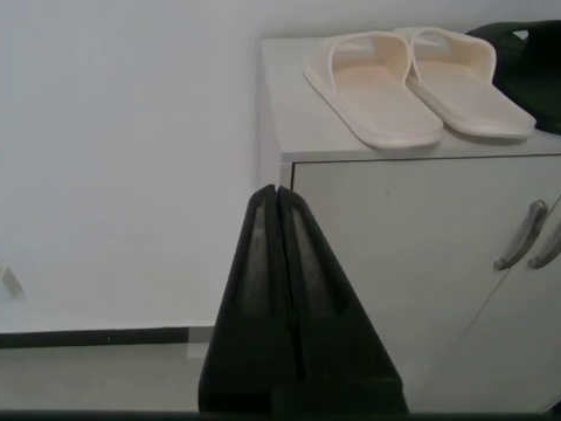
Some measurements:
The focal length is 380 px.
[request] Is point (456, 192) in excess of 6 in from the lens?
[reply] Yes.
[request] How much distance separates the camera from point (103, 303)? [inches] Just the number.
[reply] 33.9
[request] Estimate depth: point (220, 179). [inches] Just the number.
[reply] 26.5
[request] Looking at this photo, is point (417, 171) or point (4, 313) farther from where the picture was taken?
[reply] point (4, 313)
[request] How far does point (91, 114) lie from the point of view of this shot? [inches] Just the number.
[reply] 22.5
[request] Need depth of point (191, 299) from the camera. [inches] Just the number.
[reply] 34.9
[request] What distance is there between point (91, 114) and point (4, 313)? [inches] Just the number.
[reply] 24.0
